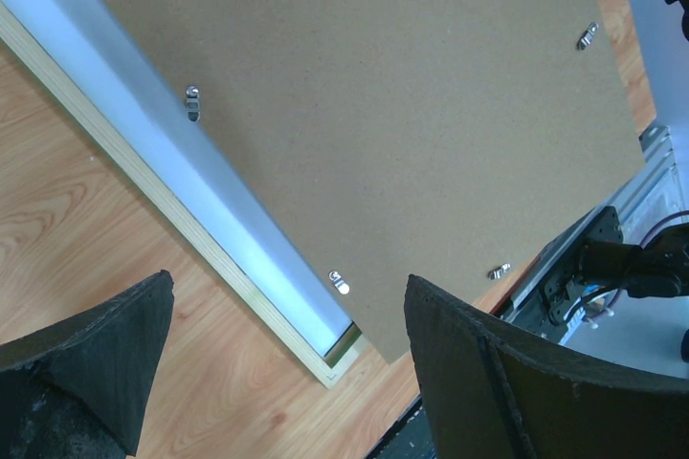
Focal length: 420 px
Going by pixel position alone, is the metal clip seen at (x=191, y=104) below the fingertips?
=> No.
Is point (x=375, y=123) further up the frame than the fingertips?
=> Yes.
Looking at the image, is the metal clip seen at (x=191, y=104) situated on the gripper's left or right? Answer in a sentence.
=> That's left.
